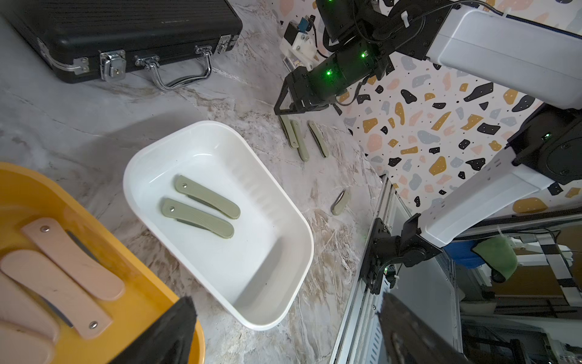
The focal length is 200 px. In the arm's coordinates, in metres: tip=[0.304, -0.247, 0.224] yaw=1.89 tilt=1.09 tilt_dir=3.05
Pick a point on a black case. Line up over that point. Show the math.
Black case: pixel (79, 28)
Where the gripper would land: (179, 303)
Error right in the picture ≈ -0.164 m
Error up in the picture ≈ 0.235 m
Picture right, in the arm's axes = (cos(yaw), sin(yaw)) = (cos(1.89), sin(1.89)) = (-0.314, 0.949)
Picture up, in the arm's axes = (-sin(yaw), cos(yaw)) = (-0.949, -0.314)
Move = error right * picture right + error up * picture up = -0.164 * (-0.314, 0.949) + 0.235 * (-0.949, -0.314) = (-0.172, -0.229) m
Target = tip + move = (0.304, -0.247) + (-0.172, -0.229) = (0.132, -0.476) m
Distance to move = sqrt((-0.172)^2 + (-0.229)^2) = 0.286 m
Lined up already (within 0.02 m)? 0.286 >= 0.02, so no
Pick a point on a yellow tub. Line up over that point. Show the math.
Yellow tub: pixel (144, 300)
Where the gripper would land: (179, 303)
Error right in the picture ≈ -0.038 m
Error up in the picture ≈ 0.002 m
Picture right, in the arm's axes = (cos(yaw), sin(yaw)) = (cos(1.89), sin(1.89)) = (-0.314, 0.949)
Picture up, in the arm's axes = (-sin(yaw), cos(yaw)) = (-0.949, -0.314)
Move = error right * picture right + error up * picture up = -0.038 * (-0.314, 0.949) + 0.002 * (-0.949, -0.314) = (0.010, -0.037) m
Target = tip + move = (0.304, -0.247) + (0.010, -0.037) = (0.314, -0.284) m
Distance to move = sqrt(0.010^2 + (-0.037)^2) = 0.038 m
Lined up already (within 0.02 m)? 0.038 >= 0.02, so no
